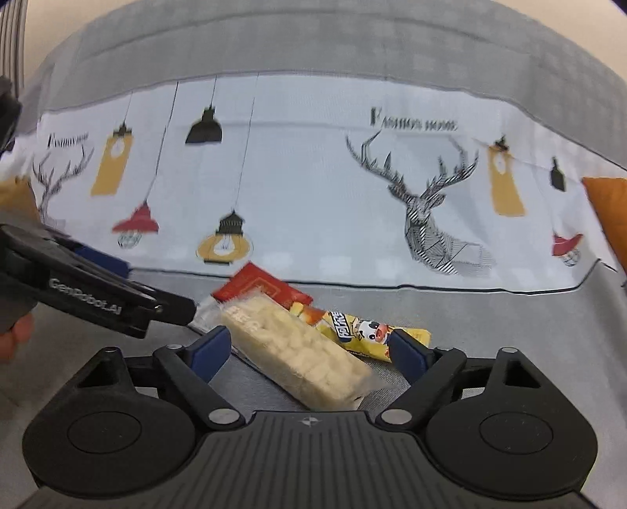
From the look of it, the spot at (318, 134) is 361 mm from the camera.
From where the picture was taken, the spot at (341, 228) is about 329 mm away.
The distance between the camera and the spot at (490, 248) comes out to 321 mm.
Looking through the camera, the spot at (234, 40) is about 352 mm away.
